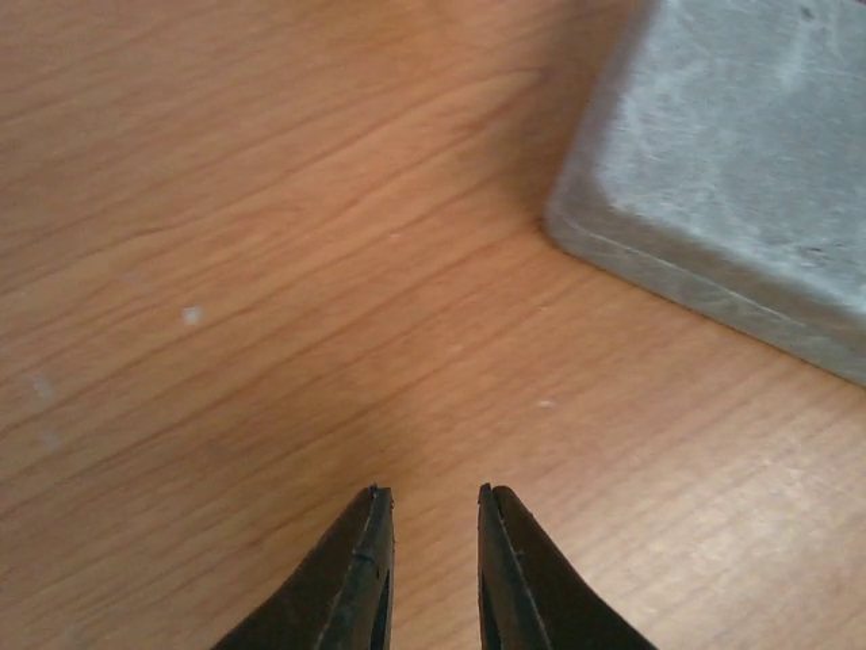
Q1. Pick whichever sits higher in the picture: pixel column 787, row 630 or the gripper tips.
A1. The gripper tips are higher in the picture.

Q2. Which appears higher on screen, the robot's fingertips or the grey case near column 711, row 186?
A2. The grey case near column 711, row 186 is higher in the frame.

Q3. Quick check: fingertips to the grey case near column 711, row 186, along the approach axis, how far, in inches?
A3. 1.3 in.

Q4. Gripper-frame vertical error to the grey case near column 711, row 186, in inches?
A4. You'd move 2.1 in up.

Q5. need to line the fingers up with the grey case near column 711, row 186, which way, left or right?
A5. My answer: right.

